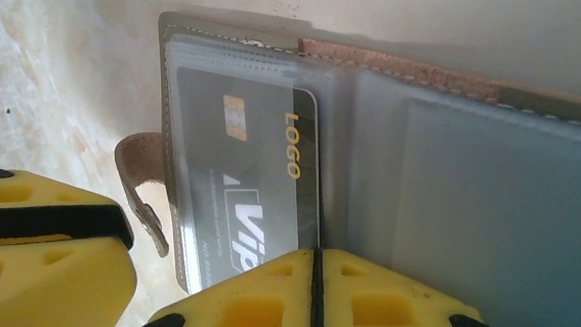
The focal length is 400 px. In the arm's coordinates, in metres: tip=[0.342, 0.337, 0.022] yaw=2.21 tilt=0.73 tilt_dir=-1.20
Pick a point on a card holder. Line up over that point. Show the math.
Card holder: pixel (495, 191)
Going straight down, the gripper lands at: (342, 253)
Error right in the picture ≈ 0.033 m
Error up in the picture ≈ 0.028 m
Picture right, in the arm's axes = (cos(yaw), sin(yaw)) = (cos(2.21), sin(2.21)) = (-0.597, 0.803)
Picture up, in the arm's axes = (-sin(yaw), cos(yaw)) = (-0.803, -0.597)
Move = error right * picture right + error up * picture up = 0.033 * (-0.597, 0.803) + 0.028 * (-0.803, -0.597) = (-0.042, 0.010) m
New position = tip + move = (0.342, 0.337) + (-0.042, 0.010) = (0.300, 0.347) m
Length of the move = sqrt((-0.042)^2 + 0.010^2) = 0.043 m
Lined up before moving (within 0.02 m)? 0.043 >= 0.02, so no
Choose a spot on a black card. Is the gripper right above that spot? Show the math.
Black card: pixel (249, 131)
Going straight down, the gripper lands at: (342, 253)
Error right in the picture ≈ -0.027 m
Error up in the picture ≈ 0.027 m
Picture right, in the arm's axes = (cos(yaw), sin(yaw)) = (cos(2.21), sin(2.21)) = (-0.597, 0.803)
Picture up, in the arm's axes = (-sin(yaw), cos(yaw)) = (-0.803, -0.597)
Move = error right * picture right + error up * picture up = -0.027 * (-0.597, 0.803) + 0.027 * (-0.803, -0.597) = (-0.006, -0.038) m
New position = tip + move = (0.342, 0.337) + (-0.006, -0.038) = (0.336, 0.299) m
Length of the move = sqrt((-0.006)^2 + (-0.038)^2) = 0.038 m
Lined up (within 0.02 m)? 0.038 >= 0.02, so no
